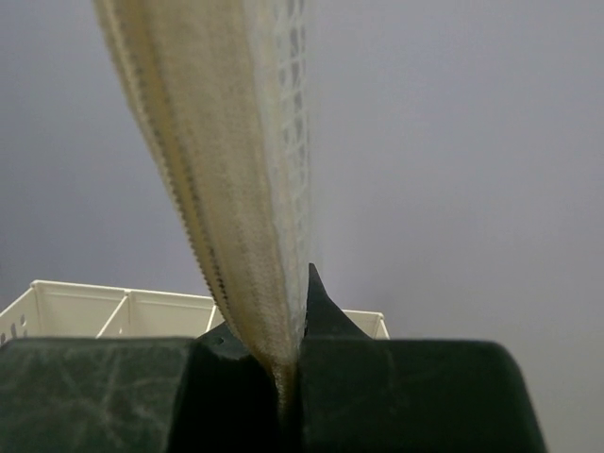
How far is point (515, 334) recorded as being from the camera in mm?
331

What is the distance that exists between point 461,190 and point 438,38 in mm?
121

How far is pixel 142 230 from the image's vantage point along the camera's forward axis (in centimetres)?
44.2

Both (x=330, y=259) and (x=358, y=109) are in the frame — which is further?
(x=330, y=259)

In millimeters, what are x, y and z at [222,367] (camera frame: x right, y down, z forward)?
(-10, 16, 43)

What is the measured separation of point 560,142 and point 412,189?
0.373 ft

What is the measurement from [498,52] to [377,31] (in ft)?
0.30

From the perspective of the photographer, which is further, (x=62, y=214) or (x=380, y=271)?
(x=62, y=214)

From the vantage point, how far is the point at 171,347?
34 millimetres

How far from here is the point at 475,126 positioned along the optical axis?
293mm

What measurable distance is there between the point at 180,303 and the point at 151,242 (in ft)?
0.47

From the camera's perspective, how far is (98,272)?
49.3cm

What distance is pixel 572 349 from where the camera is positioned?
0.32 metres

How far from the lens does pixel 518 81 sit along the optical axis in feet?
0.91

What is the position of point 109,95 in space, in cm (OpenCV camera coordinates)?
(-21.6, -13.9, 39.7)

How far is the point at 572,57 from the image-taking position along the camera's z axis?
0.26m

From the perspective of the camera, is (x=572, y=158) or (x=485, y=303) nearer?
(x=572, y=158)
